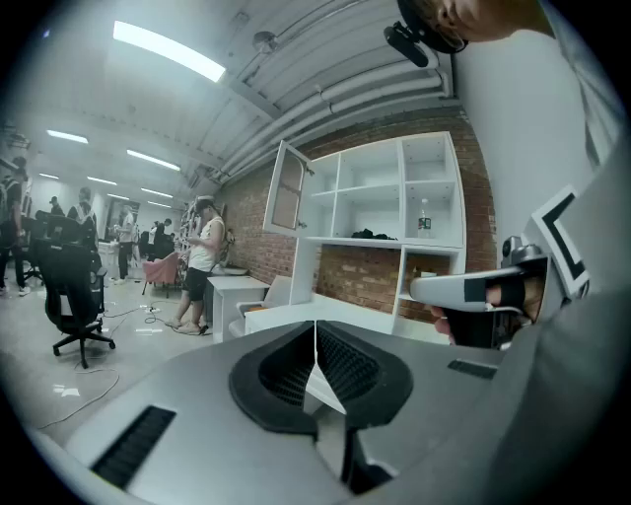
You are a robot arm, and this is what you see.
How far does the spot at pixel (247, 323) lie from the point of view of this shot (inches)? I'd estimate 30.7 inches.
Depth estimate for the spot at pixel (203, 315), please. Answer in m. Approximately 1.508 metres.
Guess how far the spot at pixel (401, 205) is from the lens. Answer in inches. Roughly 27.1 inches from the viewpoint.
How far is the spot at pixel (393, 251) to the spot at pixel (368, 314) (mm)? It comes to 474 millimetres.
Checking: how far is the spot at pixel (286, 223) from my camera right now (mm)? Close to 988 millimetres.
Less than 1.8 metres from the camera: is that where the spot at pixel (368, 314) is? yes
